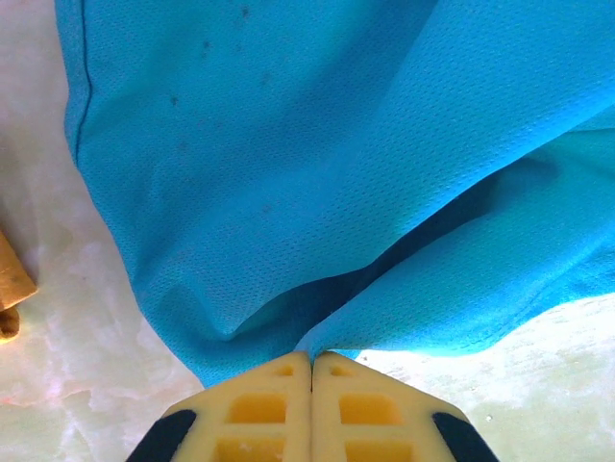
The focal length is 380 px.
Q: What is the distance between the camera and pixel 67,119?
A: 5.7 in
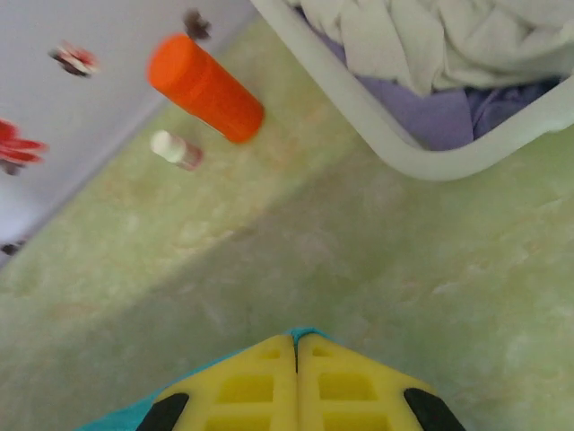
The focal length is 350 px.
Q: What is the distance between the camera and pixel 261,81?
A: 15.0 in
